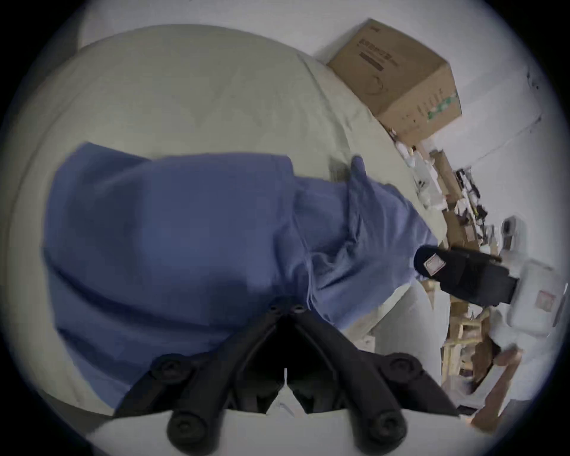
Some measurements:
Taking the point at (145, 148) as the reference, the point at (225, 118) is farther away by two inches.
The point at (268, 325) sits three inches from the camera.
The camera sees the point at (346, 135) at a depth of eleven inches.
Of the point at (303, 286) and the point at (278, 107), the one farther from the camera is the point at (278, 107).
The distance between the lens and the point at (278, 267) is five inches.
